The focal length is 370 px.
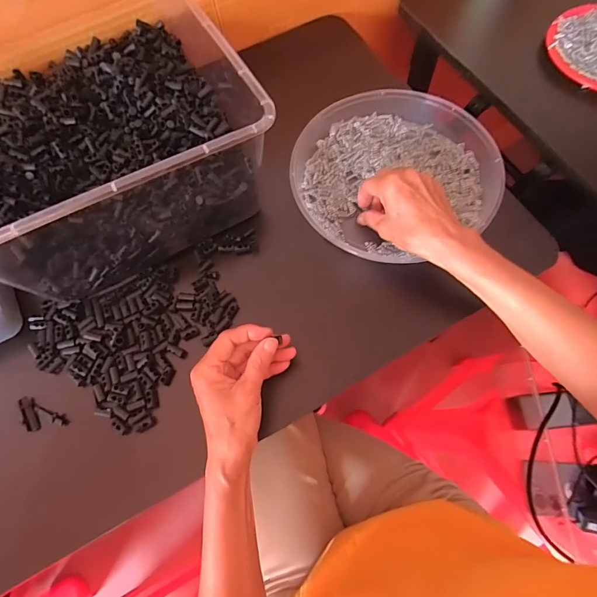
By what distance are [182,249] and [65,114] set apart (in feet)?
0.64

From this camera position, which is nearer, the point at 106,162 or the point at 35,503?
the point at 35,503

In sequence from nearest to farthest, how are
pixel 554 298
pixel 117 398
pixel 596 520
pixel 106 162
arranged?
pixel 554 298 → pixel 117 398 → pixel 106 162 → pixel 596 520

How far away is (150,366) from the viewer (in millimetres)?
375

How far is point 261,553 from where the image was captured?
16.74 inches

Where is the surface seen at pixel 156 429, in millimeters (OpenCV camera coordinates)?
(-143, 132, 372)

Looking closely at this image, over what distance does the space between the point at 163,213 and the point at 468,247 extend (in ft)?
0.99

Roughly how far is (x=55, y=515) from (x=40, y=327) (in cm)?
18.8

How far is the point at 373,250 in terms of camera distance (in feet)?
1.36

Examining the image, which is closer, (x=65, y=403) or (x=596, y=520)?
(x=65, y=403)

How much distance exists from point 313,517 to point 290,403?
0.18 meters

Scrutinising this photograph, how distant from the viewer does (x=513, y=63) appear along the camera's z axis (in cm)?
56.1

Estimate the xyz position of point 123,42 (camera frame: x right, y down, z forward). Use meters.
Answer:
(-0.208, -0.305, 0.438)

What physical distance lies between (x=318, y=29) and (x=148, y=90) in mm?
349

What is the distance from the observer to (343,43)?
0.60m

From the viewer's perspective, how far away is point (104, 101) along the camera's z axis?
41.4 cm

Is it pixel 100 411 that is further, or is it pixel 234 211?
pixel 234 211

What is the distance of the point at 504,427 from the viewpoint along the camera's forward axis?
60.2cm

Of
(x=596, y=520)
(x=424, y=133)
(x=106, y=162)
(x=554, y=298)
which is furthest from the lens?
(x=596, y=520)

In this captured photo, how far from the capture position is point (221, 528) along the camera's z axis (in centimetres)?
29.6

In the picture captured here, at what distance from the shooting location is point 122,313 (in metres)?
0.40

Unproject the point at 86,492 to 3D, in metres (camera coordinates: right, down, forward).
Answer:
(-0.205, 0.188, 0.357)

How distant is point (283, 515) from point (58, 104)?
1.766 ft
